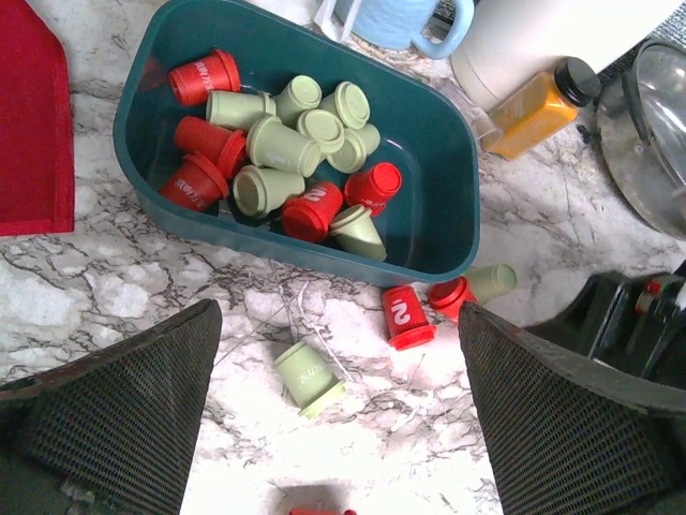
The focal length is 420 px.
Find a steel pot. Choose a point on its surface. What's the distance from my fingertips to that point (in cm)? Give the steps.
Where the fingertips would meet: pixel (325, 309), depth ~ 15.0 cm
Steel pot: pixel (641, 107), depth ~ 44.0 cm
Ahead = object depth - fingertip depth = 44.0 - 15.0 = 29.0 cm
Right of the fingertips ~ 32.3 cm
Down from the fingertips ~ -17.8 cm
Distance = sqrt(ahead**2 + right**2 + down**2) = sqrt(29.0**2 + 32.3**2 + (-17.8)**2) = 46.9 cm
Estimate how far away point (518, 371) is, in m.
0.101
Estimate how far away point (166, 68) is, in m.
0.281
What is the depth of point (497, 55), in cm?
40.7
